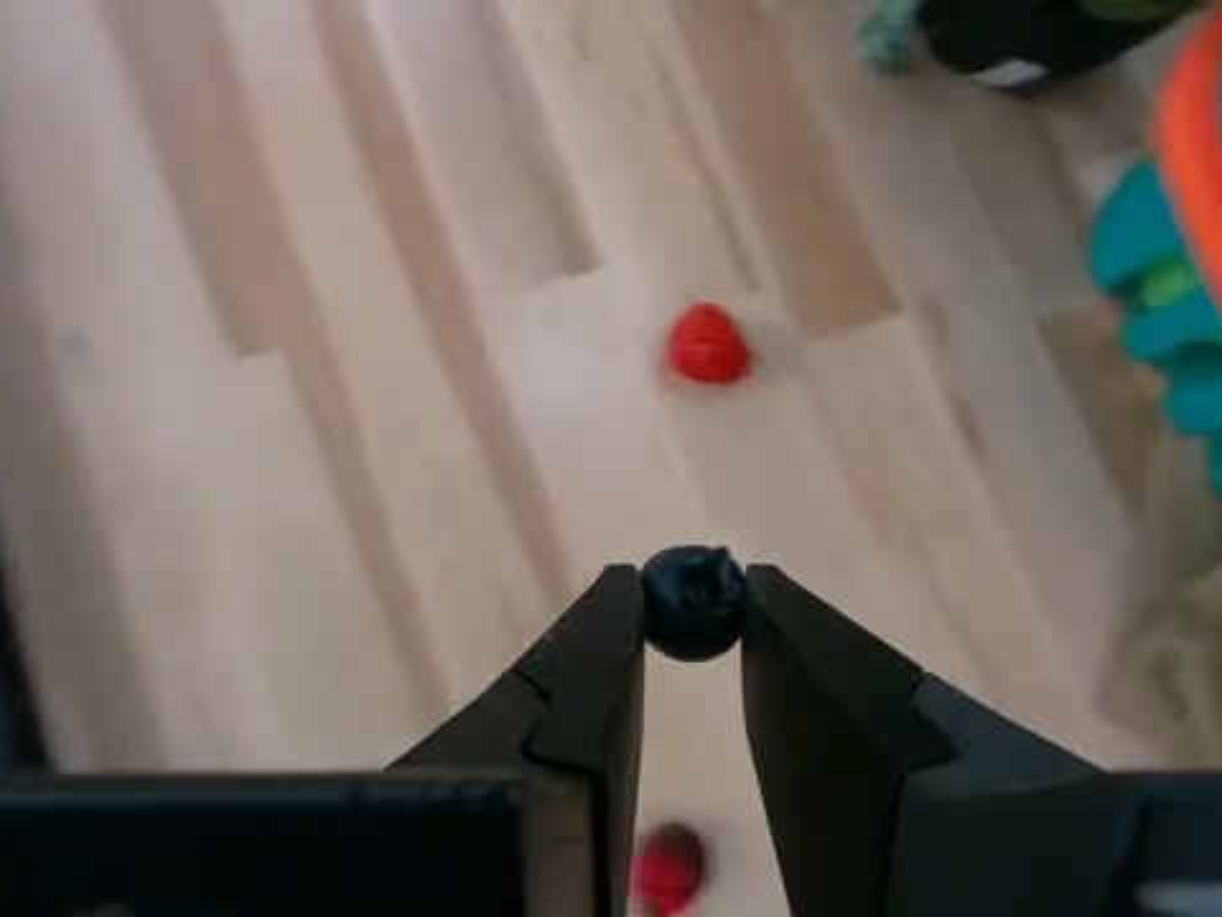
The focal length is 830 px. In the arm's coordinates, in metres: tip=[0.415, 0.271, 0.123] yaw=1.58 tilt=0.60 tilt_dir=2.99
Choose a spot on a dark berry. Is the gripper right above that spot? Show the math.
Dark berry: at (693, 604)
Where the gripper would land: (705, 609)
Gap right in the picture ≈ -0.003 m
Gap up in the picture ≈ 0.000 m
Picture right, in the arm's axes = (cos(yaw), sin(yaw)) = (cos(1.58), sin(1.58)) = (-0.009, 1.000)
Picture up, in the arm's axes = (-sin(yaw), cos(yaw)) = (-1.000, -0.009)
Move = gap right * picture right + gap up * picture up = -0.003 * (-0.009, 1.000) + 0.000 * (-1.000, -0.009) = (0.000, -0.003) m
New position = tip + move = (0.415, 0.271) + (0.000, -0.003) = (0.415, 0.268) m
Length of the move = sqrt(0.000^2 + (-0.003)^2) = 0.003 m
Lined up (within 0.02 m)? 0.003 < 0.02, so yes
